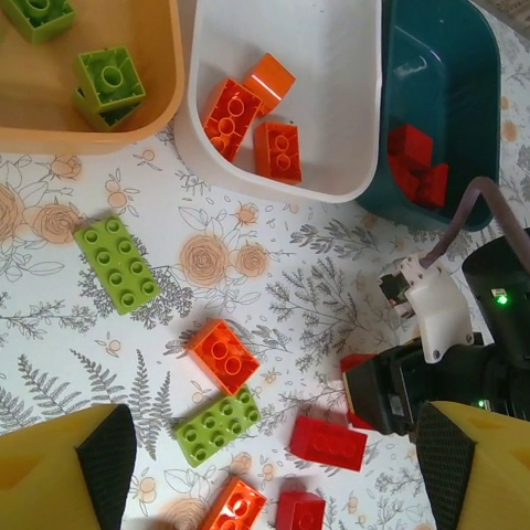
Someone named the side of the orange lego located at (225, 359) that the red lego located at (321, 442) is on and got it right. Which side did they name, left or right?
right
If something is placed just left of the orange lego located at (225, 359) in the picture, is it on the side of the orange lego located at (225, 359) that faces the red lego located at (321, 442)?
no
